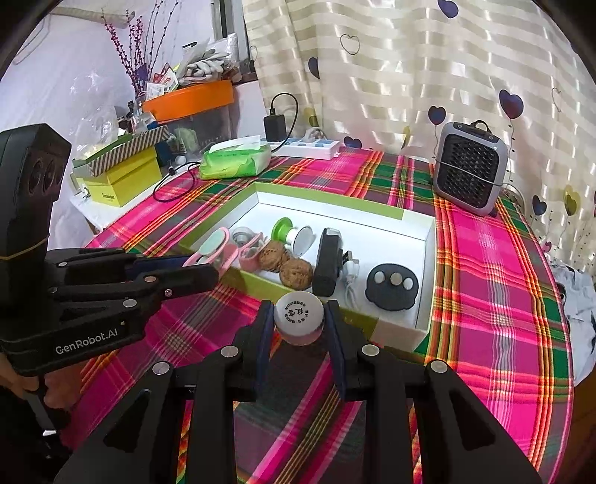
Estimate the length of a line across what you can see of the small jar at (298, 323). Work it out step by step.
Physical size ~ 3.0 cm
Edge pixels: (298, 290), (298, 346)
Size in the image = 346 - 290 = 56 px
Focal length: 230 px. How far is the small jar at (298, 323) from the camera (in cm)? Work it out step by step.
Depth = focal length * physical size / size in the image = 230 * 3.0 / 56 = 12.3 cm
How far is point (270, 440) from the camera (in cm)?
11.4
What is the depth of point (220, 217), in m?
0.273
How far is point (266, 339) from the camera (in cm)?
9.3
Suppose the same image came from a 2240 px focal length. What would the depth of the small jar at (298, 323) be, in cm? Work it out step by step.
Depth = focal length * physical size / size in the image = 2240 * 3.0 / 56 = 120.0 cm
